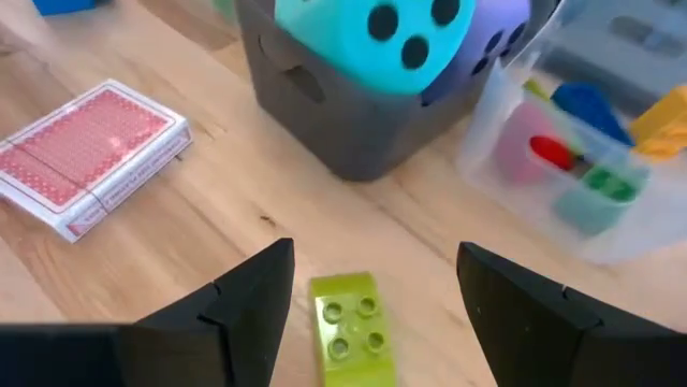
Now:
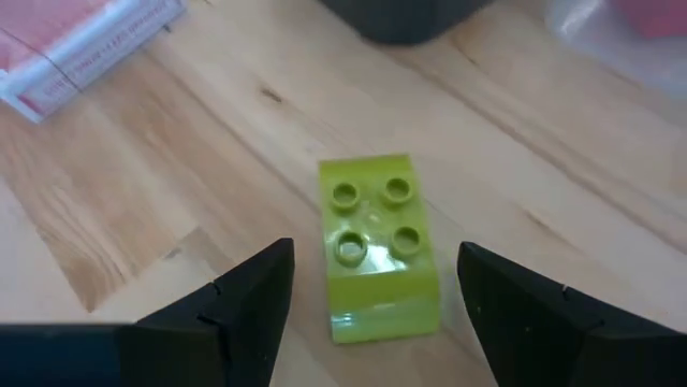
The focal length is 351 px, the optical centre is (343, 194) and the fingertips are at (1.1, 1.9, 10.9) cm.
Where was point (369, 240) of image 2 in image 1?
[352, 343]
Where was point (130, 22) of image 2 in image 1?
[155, 158]
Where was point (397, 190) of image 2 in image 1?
[367, 306]
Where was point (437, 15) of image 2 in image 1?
[384, 157]
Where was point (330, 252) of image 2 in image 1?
[325, 351]
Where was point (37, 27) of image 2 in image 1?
[84, 168]
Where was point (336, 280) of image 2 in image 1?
[330, 372]
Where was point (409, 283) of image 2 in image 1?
[377, 373]
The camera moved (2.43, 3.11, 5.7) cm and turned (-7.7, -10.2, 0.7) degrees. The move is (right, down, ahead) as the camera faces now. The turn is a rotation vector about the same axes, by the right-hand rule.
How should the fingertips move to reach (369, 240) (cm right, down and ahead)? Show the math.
In image 1: (352, 343)
Lens distortion: small
With the camera's turn undone = (352, 343) rotated by (7.7, 10.2, -0.7) degrees = (415, 292)
Parallax in y = 292 - 240 = 52 px
Pixels from centre = 292 - 194 = 98 px
Depth = (focal length * move down - pixels from centre * move ahead) / parallax = (351 * 3.11 - 98 * 5.7) / 52 = (1091.61 - 558.6) / 52 = 533.01 / 52 = 10.3 cm
Right of the camera = (x - centre x) * depth / focal length = (369 - 343) * 10.3 / 351 = 0.8 cm
Down from the camera = (y - centre y) * depth / focal length = (240 - 194) * 10.3 / 351 = 1.3 cm
From the fingertips = (right, down, depth) - fingertips = (0.8, 1.3, 10.3) - (1.1, 1.9, 10.9) = (-0.3, -0.6, -0.6) cm
Would the fingertips close on that exact spot? yes
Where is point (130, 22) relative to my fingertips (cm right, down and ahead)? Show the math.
In image 1: (155, 158)
Lens distortion: small
With the camera's turn undone = (155, 158) rotated by (7.7, 10.2, -0.7) degrees = (225, 116)
Parallax in x = 225 - 130 = 95 px
Pixels from centre = 225 - 343 = -118 px
Depth = (focal length * move right - pixels from centre * move ahead) / parallax = (351 * 2.43 - (-118) * 5.7) / 95 = (852.93 - (-672.6)) / 95 = 1525.53 / 95 = 16.1 cm
Right of the camera ~ -9.9 cm
Down from the camera ~ -8.0 cm
From the fingertips = (right, down, depth) - fingertips = (-9.9, -8.0, 16.1) - (1.1, 1.9, 10.9) = (-11.0, -9.9, 5.2) cm
Would the fingertips close on that exact spot? no
